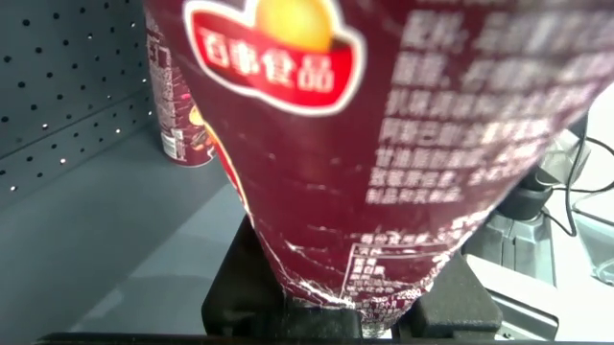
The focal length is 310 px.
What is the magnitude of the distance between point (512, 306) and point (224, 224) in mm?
314

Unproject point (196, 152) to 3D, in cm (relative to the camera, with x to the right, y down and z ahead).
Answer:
(-13.4, -2.8, 38.1)

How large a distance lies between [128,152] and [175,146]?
0.198 feet

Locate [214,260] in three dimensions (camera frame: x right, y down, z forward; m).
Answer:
(-0.092, 0.083, 0.313)

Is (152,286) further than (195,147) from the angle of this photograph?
No

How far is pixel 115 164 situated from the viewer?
0.361m

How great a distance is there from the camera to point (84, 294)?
261 mm

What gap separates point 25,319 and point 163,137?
211 millimetres

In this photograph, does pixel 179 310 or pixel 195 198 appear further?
pixel 195 198

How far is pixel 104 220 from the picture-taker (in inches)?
12.21

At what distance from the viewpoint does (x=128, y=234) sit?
0.308 meters

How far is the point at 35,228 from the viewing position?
28.6 centimetres

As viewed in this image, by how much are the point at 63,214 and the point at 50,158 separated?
0.181 feet

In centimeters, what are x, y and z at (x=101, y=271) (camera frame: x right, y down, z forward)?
(-18.2, 8.5, 27.7)

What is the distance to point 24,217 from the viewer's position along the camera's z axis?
11.45 inches

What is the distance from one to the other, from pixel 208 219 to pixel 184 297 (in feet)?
0.289

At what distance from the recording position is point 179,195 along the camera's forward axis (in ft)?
1.169

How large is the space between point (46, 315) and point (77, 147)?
165 mm

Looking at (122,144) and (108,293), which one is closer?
(108,293)

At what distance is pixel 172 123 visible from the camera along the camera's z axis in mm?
352

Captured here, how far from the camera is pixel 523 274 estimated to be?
0.348m
